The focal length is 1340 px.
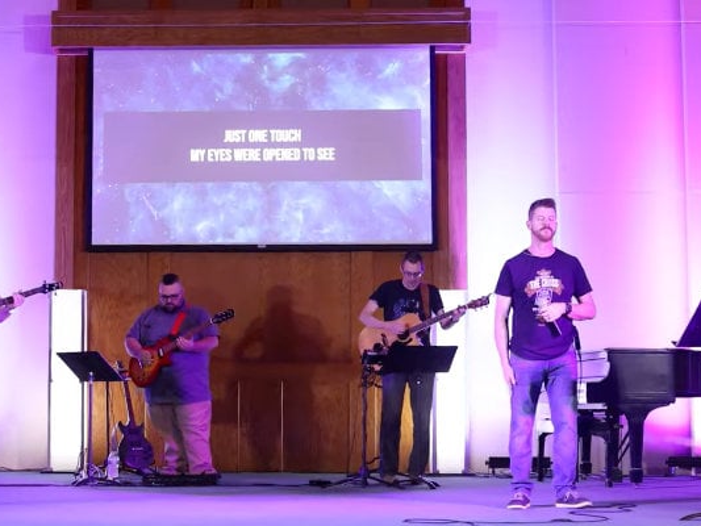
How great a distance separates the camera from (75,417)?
10267mm

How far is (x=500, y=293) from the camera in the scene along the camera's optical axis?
24.9 feet

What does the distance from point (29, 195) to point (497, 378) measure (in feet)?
13.6

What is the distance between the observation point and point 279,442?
1094 cm

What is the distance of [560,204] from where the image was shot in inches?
438

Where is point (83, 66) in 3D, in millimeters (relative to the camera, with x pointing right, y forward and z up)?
(-2230, 11090, 1645)

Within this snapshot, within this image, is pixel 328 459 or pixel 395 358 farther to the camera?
pixel 328 459

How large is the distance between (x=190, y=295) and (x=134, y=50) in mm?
2093

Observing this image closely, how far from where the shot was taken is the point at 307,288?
11.0 meters

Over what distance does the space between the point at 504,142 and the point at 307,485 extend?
349 centimetres

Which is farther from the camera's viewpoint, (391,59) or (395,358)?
(391,59)

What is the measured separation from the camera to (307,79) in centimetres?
1118

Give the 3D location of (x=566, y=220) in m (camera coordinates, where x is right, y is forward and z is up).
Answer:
(1.76, 11.13, 0.35)

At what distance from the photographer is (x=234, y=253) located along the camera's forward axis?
11031mm

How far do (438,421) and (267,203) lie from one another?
2293 millimetres

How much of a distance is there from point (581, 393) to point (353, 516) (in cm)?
281

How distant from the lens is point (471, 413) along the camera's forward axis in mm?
11081

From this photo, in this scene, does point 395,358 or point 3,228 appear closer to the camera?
point 395,358

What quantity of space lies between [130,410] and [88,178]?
2.24m

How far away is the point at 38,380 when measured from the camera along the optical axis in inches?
430

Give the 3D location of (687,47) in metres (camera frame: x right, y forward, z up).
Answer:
(2.75, 11.20, 1.76)
